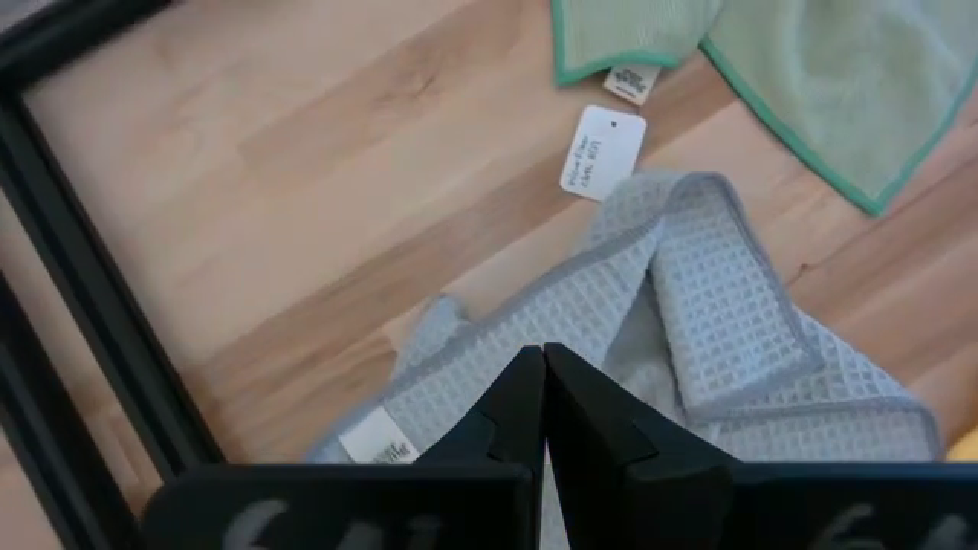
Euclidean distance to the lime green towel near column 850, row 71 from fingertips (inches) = 11.0
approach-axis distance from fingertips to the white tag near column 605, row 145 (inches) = 7.2
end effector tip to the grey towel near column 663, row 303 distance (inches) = 5.8
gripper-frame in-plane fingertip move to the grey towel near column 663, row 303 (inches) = right by 2.8, down by 1.4
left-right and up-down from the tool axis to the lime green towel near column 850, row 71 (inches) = right by 7.3, up by 2.8
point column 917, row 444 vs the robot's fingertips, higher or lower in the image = lower
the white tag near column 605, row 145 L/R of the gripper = right
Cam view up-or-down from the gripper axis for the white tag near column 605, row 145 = up
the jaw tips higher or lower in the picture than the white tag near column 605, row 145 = lower
